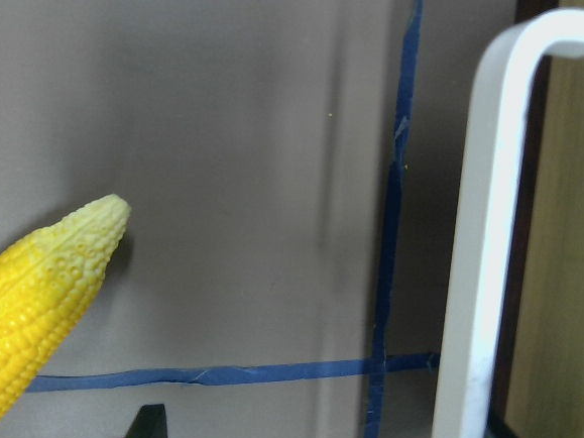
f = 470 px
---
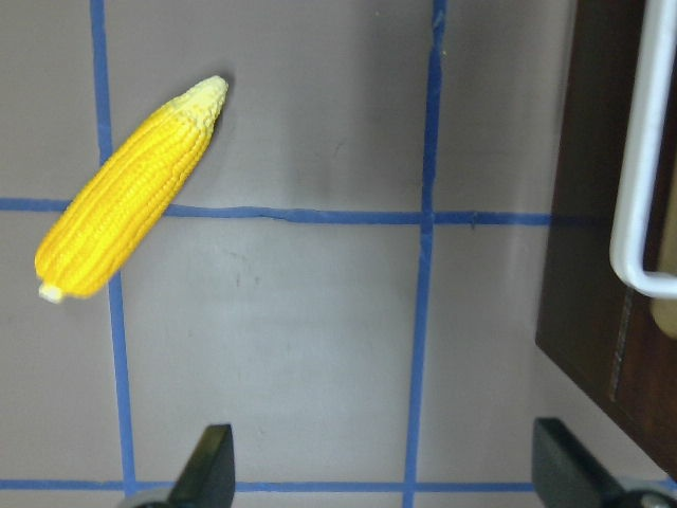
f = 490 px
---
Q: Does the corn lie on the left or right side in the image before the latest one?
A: left
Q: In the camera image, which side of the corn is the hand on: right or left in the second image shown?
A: right
